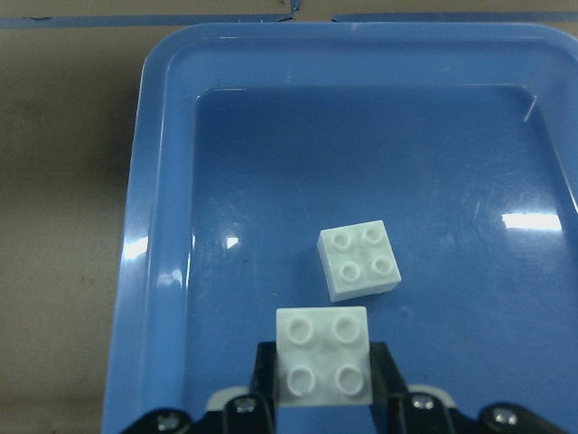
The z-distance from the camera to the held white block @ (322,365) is 14.3 cm.
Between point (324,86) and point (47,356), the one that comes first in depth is point (47,356).
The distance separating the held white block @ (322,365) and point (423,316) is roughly 8.6 cm.
